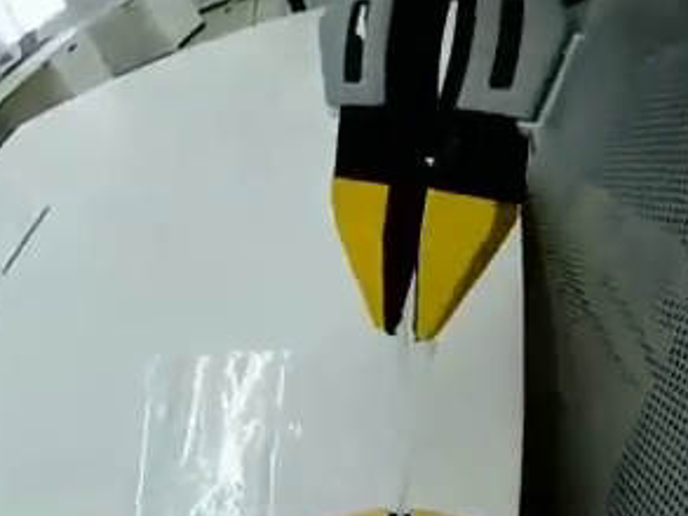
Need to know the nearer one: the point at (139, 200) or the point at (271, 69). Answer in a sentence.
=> The closer one is the point at (139, 200).
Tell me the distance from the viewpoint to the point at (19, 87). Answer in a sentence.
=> The point at (19, 87) sits about 249.1 centimeters away.
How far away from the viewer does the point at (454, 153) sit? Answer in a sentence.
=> The depth is 13.4 centimeters.
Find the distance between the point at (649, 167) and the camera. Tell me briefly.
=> 18.7 centimeters from the camera.
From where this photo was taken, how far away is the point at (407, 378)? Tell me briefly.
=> Roughly 24.5 centimeters from the viewpoint.
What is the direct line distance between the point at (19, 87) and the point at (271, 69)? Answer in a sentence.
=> My estimate is 281.3 centimeters.
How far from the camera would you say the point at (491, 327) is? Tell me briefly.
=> Approximately 24.9 centimeters.
